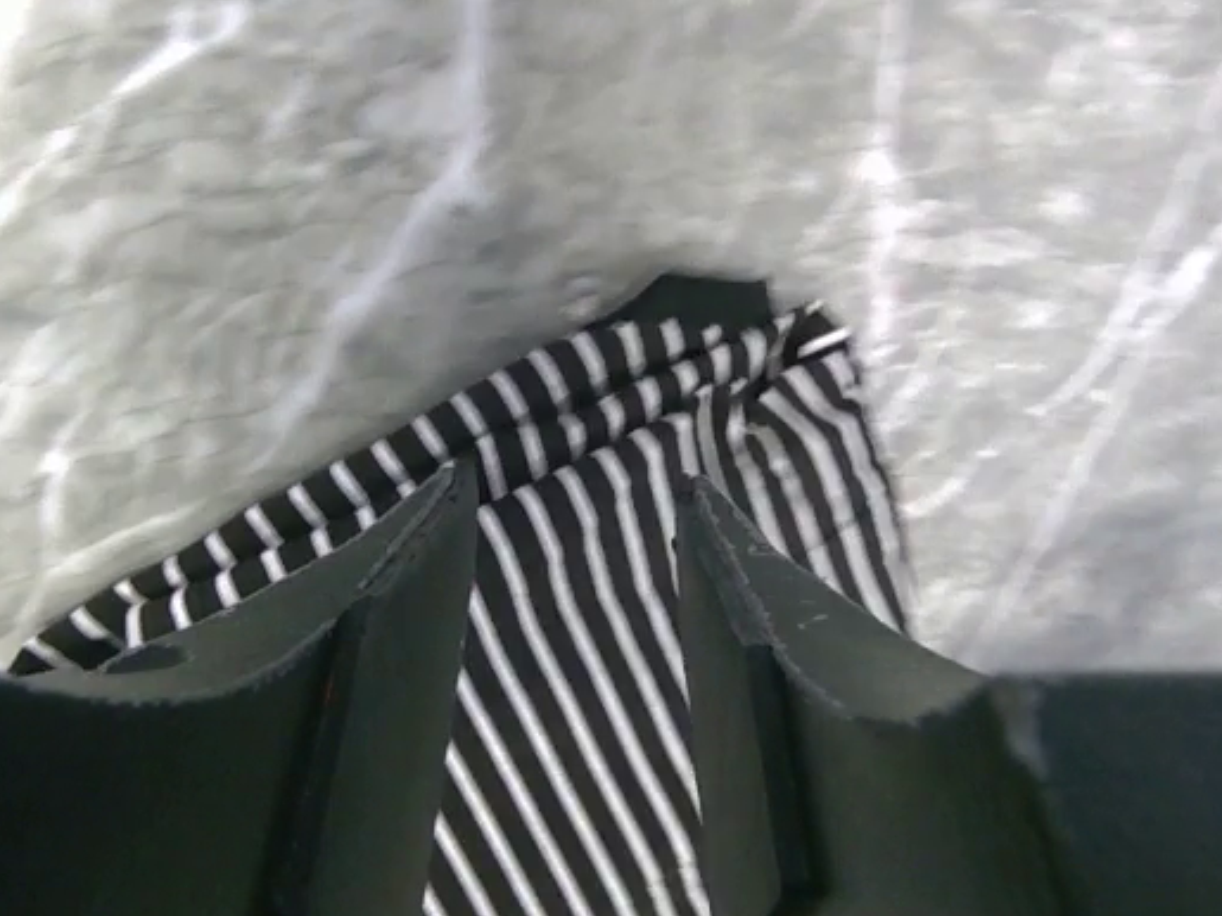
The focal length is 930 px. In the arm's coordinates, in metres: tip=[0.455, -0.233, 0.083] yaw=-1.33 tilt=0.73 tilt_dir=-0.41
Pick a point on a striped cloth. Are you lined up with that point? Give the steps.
Striped cloth: pixel (570, 803)
Going straight down, the gripper lands at: (440, 375)
Error right in the image ≈ 0.032 m
Error up in the image ≈ -0.131 m
Image right, in the arm's axes = (cos(yaw), sin(yaw)) = (cos(-1.33), sin(-1.33)) = (0.238, -0.971)
Image up, in the arm's axes = (-sin(yaw), cos(yaw)) = (0.971, 0.238)
Move = error right × image right + error up × image up = 0.032 × (0.238, -0.971) + (-0.131) × (0.971, 0.238) = (-0.120, -0.062) m
Goal = tip + move = (0.455, -0.233) + (-0.120, -0.062) = (0.335, -0.295) m
Length of the move = √((-0.120)² + (-0.062)²) = 0.135 m
Lined up (within 0.02 m)? 0.135 ≥ 0.02, so no
